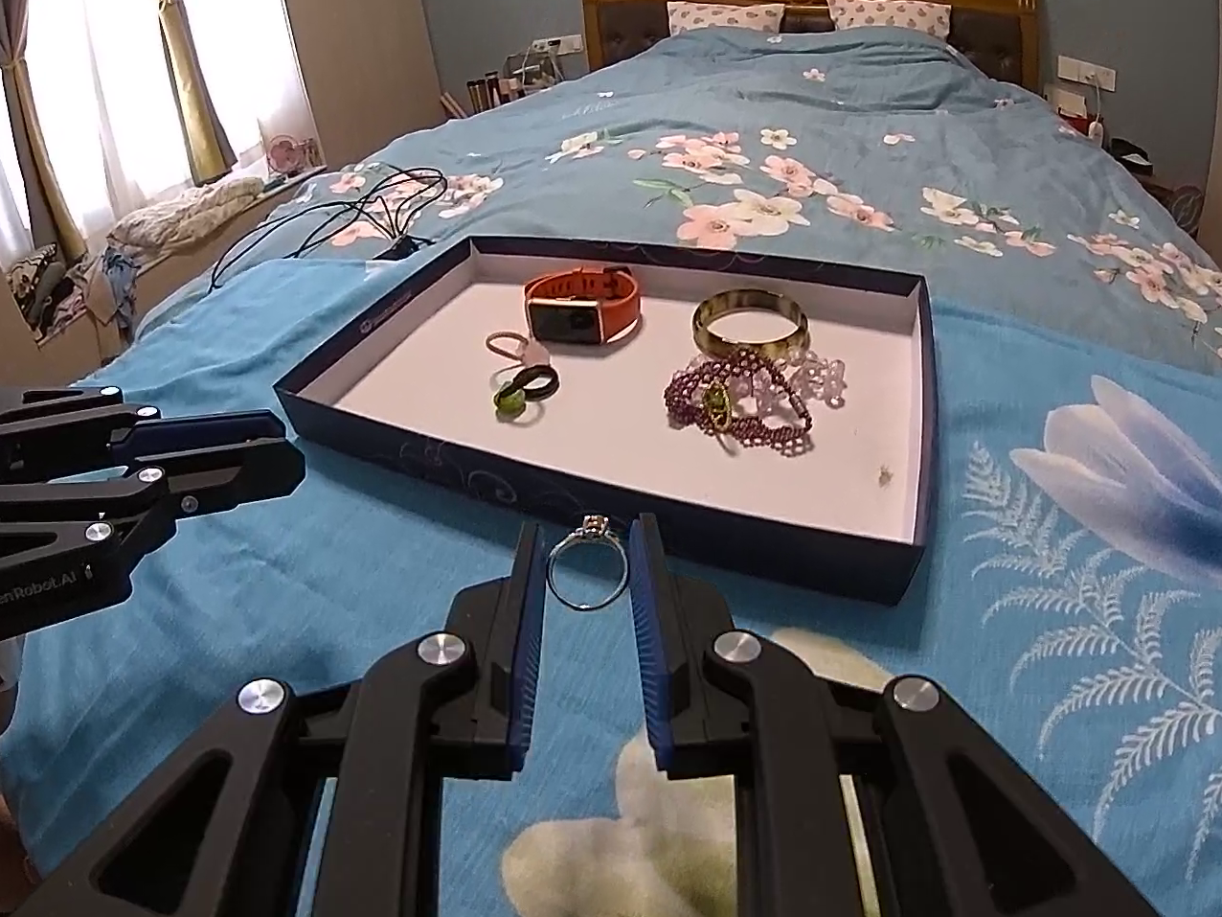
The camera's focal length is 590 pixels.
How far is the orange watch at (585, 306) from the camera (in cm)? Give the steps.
Physical size ~ 6.3 cm
Endpoints: (525, 306), (641, 306)
Size in the image = 641 - 525 = 116 px
Distance from the camera = focal length * physical size / size in the image = 590 * 6.3 / 116 = 32.0 cm
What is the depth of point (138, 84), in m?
1.68
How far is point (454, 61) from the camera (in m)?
2.61
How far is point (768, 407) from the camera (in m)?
0.26
